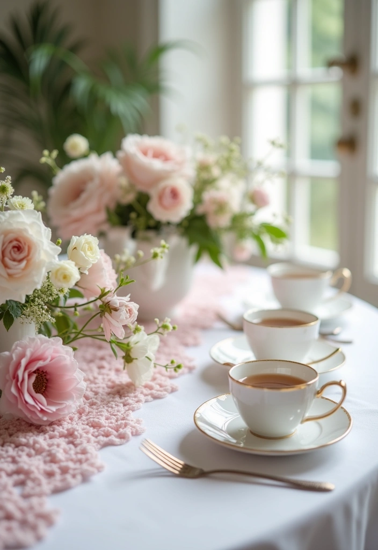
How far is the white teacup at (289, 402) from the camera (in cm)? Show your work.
Endpoints: (230, 391), (346, 391)
Actual span ≈ 14.6 cm
Apparent span = 346 − 230 = 116 px
Focal length ≈ 580 px
Depth = focal length × actual span ÷ apparent span = 580 × 14.6 ÷ 116 = 73.0 cm
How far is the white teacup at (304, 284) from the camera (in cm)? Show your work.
Endpoints: (267, 271), (351, 279)
Actual span ≈ 18.0 cm
Apparent span = √((351 − 267)² + (279 − 271)²) = 84 px
Depth = focal length × actual span ÷ apparent span = 580 × 18.0 ÷ 84 = 124.3 cm
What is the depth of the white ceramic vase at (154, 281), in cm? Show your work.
Endpoints: (151, 236), (151, 321)
Actual span ≈ 18.8 cm
Apparent span = 321 − 236 = 85 px
Depth = focal length × actual span ÷ apparent span = 580 × 18.8 ÷ 85 = 128.3 cm
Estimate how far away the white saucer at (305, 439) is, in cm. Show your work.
Endpoints: (193, 421), (352, 426)
Actual span ≈ 20.6 cm
Apparent span = √((352 − 193)² + (426 − 421)²) = 159 px
Depth = focal length × actual span ÷ apparent span = 580 × 20.6 ÷ 159 = 75.1 cm
